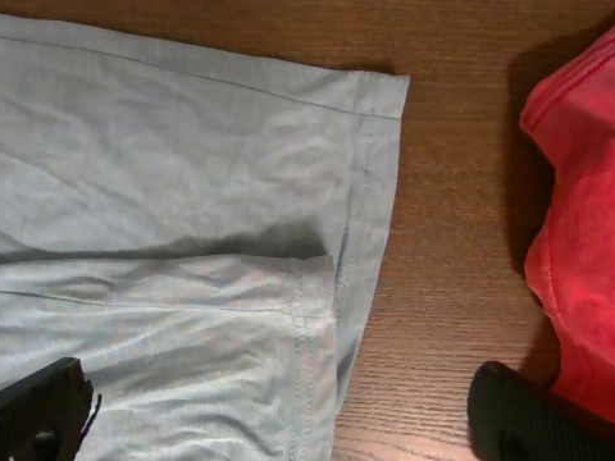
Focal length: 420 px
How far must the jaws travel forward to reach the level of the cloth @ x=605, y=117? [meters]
Estimated 0.114 m.
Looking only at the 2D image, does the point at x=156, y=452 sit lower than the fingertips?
Yes.
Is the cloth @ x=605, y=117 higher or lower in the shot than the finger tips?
In the shot, the cloth @ x=605, y=117 appears higher than the finger tips.
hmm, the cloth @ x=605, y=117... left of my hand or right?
It's right for the cloth @ x=605, y=117.
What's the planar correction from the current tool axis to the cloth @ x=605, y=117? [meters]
Move 0.143 m right and 0.041 m up.
